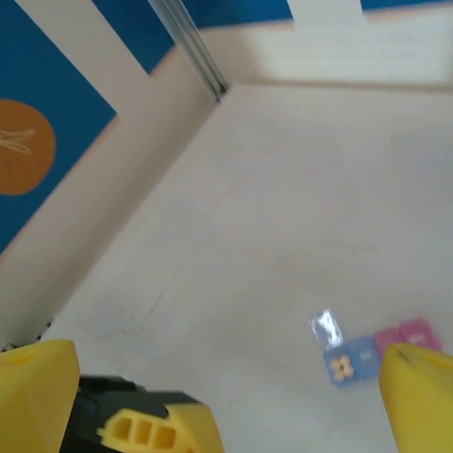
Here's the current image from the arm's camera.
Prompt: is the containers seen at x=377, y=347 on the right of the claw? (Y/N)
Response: Y.

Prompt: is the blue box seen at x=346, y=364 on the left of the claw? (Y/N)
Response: N.

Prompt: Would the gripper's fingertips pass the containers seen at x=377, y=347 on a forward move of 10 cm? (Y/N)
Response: N.

